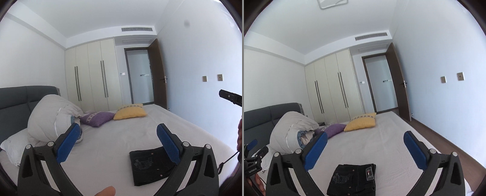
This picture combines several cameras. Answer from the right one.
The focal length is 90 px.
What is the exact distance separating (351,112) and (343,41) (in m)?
2.071

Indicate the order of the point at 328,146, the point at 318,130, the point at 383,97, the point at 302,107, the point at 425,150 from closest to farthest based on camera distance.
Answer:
the point at 425,150 < the point at 328,146 < the point at 318,130 < the point at 302,107 < the point at 383,97

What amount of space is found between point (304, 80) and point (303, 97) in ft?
1.792

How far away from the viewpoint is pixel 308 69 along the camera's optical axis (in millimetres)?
2198

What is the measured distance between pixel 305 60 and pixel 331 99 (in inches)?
61.99

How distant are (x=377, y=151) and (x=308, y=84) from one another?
2509mm

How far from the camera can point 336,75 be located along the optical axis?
88.06 inches

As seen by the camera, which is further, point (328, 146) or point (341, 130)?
point (341, 130)

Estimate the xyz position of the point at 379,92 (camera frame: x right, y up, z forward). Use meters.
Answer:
(0.532, 0.414, 3.398)

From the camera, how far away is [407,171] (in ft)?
1.041

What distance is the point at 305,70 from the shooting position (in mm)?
2196

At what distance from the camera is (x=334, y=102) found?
2331mm

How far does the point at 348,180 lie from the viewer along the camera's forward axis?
0.344 metres

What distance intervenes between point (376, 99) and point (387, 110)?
58.8 centimetres

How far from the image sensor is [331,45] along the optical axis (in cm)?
224.7

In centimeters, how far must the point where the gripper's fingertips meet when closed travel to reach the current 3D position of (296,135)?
81.9

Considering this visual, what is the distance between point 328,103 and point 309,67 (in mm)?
1223

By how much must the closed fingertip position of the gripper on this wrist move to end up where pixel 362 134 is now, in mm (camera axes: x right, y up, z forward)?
(-31, -292, 808)

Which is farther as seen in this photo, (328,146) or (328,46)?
(328,46)

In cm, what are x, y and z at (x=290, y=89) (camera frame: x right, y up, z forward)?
(-168.0, 30.5, 159.2)

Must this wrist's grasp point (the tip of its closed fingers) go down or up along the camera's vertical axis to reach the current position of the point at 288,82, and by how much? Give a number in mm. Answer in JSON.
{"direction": "up", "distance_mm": 522}

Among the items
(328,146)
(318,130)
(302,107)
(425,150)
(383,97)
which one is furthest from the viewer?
(383,97)

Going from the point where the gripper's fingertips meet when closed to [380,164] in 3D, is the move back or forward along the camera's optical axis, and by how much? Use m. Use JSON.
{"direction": "forward", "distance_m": 0.308}

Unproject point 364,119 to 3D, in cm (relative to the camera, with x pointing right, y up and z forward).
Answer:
(-0.3, -20.1, 119.4)

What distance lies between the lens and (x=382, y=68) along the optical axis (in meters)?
3.269

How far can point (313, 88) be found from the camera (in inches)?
89.06

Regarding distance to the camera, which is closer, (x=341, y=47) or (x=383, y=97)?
(x=341, y=47)
